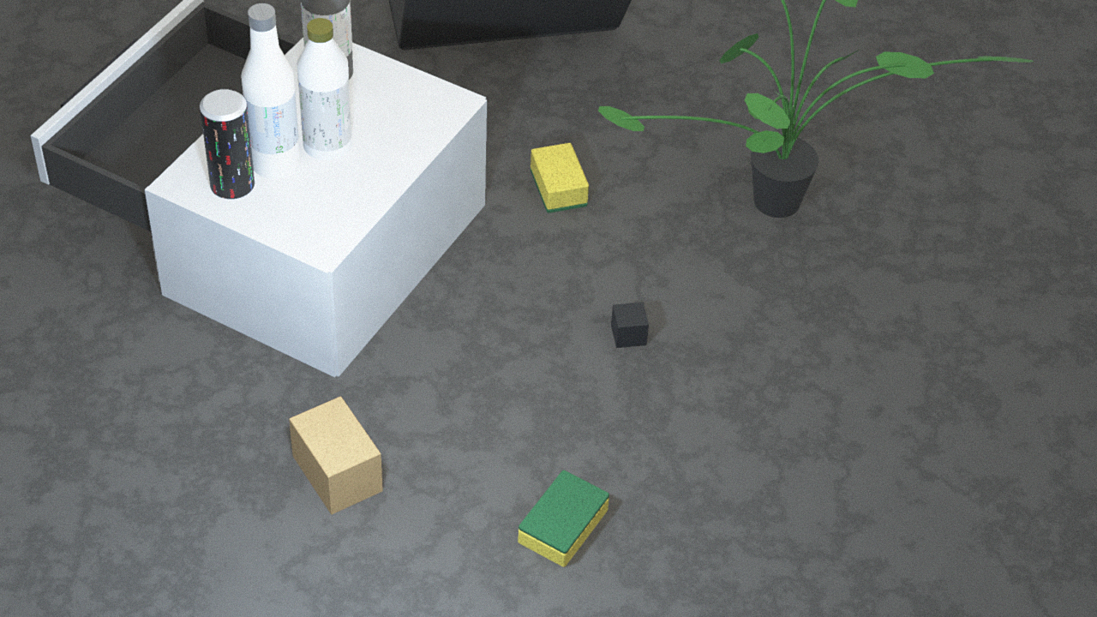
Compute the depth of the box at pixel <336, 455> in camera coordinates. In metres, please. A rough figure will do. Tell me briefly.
The camera is 2.2 meters from the box at pixel <336, 455>.
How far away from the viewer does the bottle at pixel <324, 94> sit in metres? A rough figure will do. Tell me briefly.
Its depth is about 2.2 meters.
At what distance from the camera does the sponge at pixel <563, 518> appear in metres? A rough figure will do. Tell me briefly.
It's 2.2 meters away.
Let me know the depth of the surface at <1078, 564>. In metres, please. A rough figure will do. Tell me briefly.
2.2 meters from the camera.
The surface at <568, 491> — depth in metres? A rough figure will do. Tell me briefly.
I'd say 2.2 meters.
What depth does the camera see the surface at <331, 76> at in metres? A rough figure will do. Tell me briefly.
It's about 2.2 meters away.
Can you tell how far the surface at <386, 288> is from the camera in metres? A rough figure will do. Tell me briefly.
Roughly 2.4 meters.
